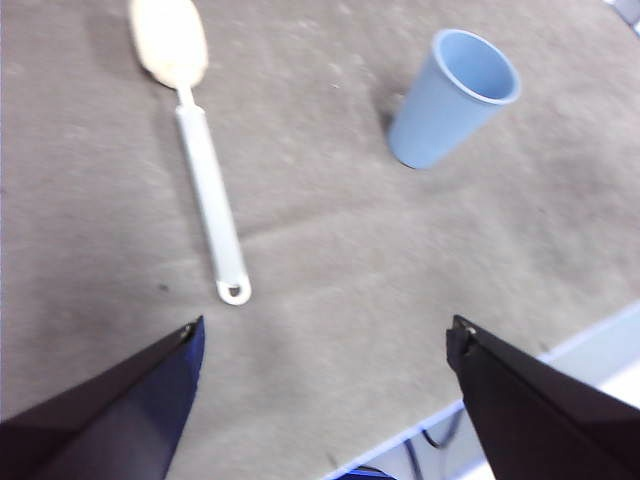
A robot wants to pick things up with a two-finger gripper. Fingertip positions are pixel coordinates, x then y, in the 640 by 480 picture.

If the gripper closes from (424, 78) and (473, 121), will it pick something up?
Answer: No

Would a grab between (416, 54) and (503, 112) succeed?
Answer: Yes

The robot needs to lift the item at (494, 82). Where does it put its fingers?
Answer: [[415, 56], [500, 122]]

